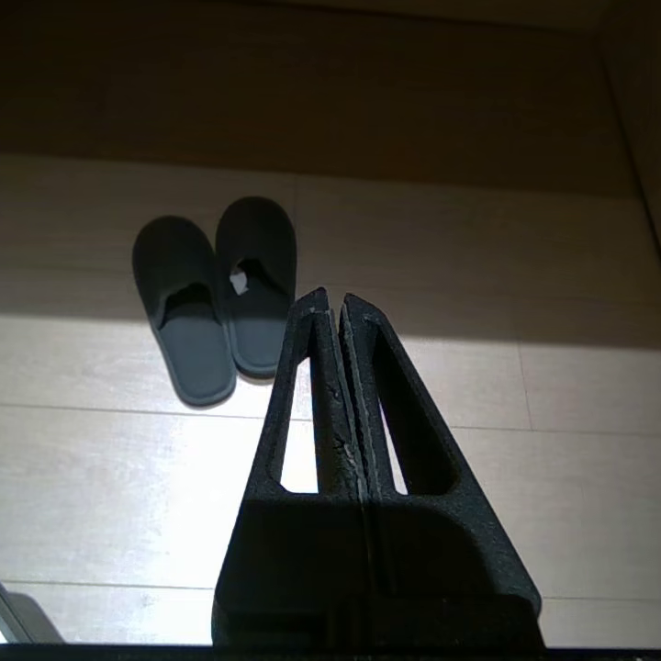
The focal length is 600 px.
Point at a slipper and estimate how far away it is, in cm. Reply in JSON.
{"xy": [174, 267], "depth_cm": 75.4}
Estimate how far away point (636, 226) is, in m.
0.92
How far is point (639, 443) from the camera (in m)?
0.77
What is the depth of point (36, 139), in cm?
89.5
